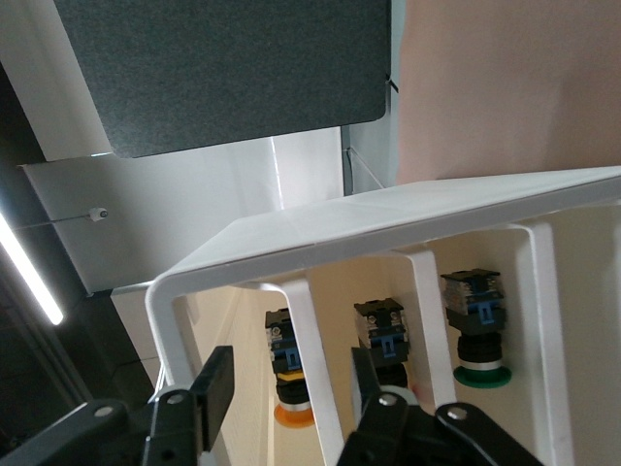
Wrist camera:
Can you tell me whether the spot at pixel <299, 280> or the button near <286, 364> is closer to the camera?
The spot at pixel <299, 280>.
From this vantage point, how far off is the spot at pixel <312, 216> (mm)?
Approximately 310 mm.
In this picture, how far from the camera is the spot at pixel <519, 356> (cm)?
Approximately 24.3 cm.
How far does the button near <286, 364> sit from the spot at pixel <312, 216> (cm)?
Approximately 11.9 cm.
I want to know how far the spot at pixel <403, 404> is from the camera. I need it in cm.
Approximately 11.5 cm.
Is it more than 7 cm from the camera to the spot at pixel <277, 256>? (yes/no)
Yes.
